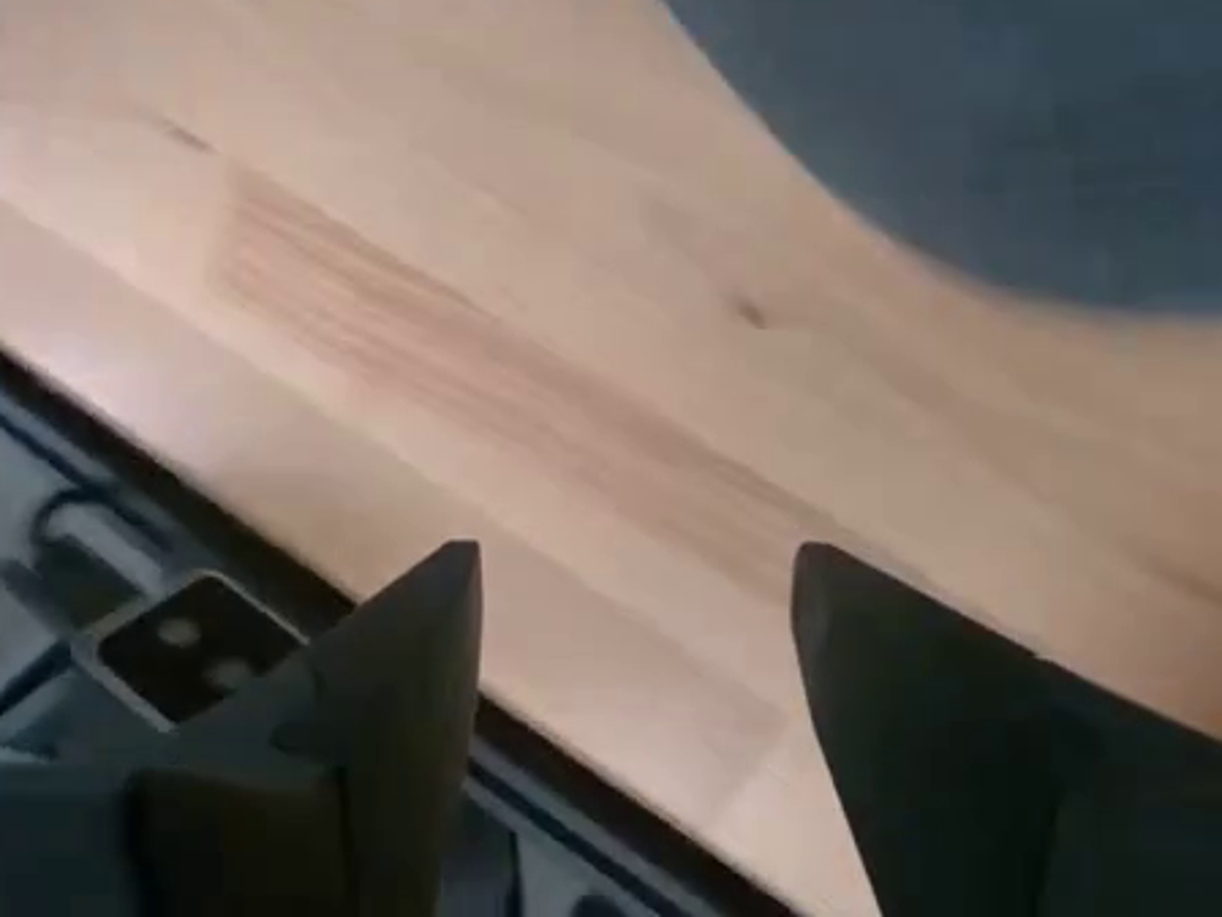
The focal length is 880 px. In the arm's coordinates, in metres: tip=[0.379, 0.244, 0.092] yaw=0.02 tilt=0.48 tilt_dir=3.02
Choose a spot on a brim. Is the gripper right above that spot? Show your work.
Brim: pixel (1062, 102)
Spot straight below the gripper: (808, 403)
Offset right in the picture ≈ 0.038 m
Offset up in the picture ≈ 0.058 m
Picture right, in the arm's axes = (cos(yaw), sin(yaw)) = (cos(0.02), sin(0.02)) = (1.000, 0.020)
Picture up, in the arm's axes = (-sin(yaw), cos(yaw)) = (-0.020, 1.000)
Move = offset right × picture right + offset up × picture up = 0.038 × (1.000, 0.020) + 0.058 × (-0.020, 1.000) = (0.037, 0.059) m
Target = tip + move = (0.379, 0.244) + (0.037, 0.059) = (0.416, 0.303) m
Length of the move = √(0.037² + 0.059²) = 0.070 m
Lined up (within 0.02 m)? 0.070 ≥ 0.02, so no
